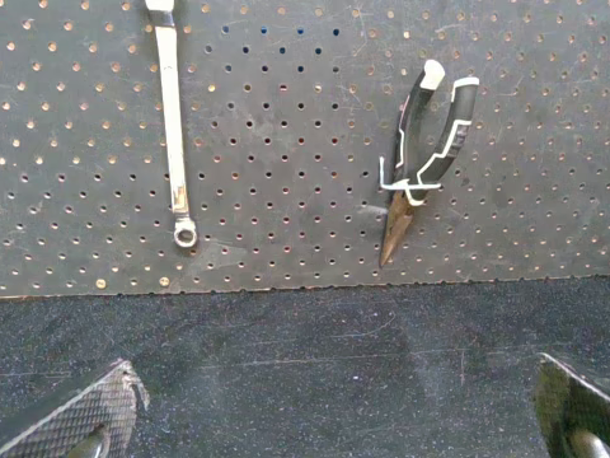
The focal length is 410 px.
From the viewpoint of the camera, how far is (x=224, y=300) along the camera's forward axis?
354 millimetres

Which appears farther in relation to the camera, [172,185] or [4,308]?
[4,308]

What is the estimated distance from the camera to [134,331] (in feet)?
1.062

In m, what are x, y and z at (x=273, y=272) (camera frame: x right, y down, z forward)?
(-0.027, 0.038, 0.362)

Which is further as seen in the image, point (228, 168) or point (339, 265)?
point (339, 265)

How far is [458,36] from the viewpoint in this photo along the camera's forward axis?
301 millimetres

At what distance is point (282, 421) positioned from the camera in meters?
0.256

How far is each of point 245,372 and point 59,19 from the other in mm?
269

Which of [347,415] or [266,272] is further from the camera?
[266,272]

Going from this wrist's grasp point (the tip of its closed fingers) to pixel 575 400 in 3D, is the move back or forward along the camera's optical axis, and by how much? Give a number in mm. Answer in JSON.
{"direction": "back", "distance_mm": 22}

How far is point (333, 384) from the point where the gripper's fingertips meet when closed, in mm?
197

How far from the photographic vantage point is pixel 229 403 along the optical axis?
0.267m

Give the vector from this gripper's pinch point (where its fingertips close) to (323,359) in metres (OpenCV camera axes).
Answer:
(0.009, 0.059, 0.203)

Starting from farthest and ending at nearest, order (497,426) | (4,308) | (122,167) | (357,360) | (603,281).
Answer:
(603,281), (4,308), (122,167), (357,360), (497,426)

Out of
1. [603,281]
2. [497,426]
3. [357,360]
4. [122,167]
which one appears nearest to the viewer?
[497,426]

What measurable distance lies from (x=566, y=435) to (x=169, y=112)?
291 millimetres

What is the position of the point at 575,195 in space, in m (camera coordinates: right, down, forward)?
(0.241, -0.030, 0.355)

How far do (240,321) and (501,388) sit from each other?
19.8 cm

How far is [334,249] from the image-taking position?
35.8 centimetres

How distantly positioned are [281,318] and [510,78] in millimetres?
263

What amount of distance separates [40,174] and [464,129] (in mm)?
311

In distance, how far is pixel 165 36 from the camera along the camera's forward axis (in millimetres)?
275

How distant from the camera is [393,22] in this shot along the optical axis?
29.5cm

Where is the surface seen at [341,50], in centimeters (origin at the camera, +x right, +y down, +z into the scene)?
(2.7, -13.0, 29.9)

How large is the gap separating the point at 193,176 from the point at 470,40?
0.235 metres

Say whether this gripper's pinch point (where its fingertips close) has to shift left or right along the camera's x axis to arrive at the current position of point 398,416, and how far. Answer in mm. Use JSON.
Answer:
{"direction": "right", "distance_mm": 54}

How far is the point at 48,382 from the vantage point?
28.2 centimetres
